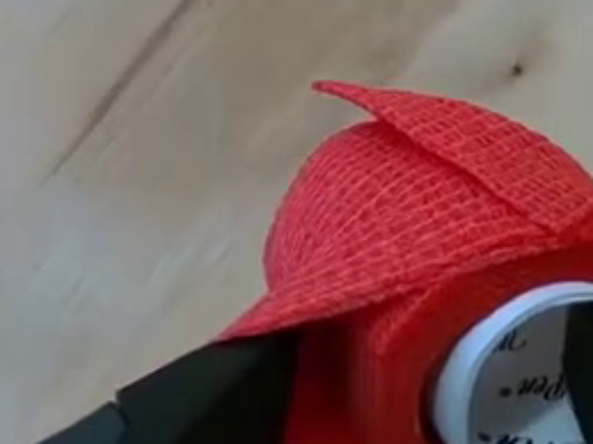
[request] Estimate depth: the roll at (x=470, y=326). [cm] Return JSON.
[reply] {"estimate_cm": 9.2}
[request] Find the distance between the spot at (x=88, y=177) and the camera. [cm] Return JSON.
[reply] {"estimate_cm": 18.1}
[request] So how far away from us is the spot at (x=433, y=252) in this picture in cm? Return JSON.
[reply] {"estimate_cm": 9.1}
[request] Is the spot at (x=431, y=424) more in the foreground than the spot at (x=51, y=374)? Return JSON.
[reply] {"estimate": true}
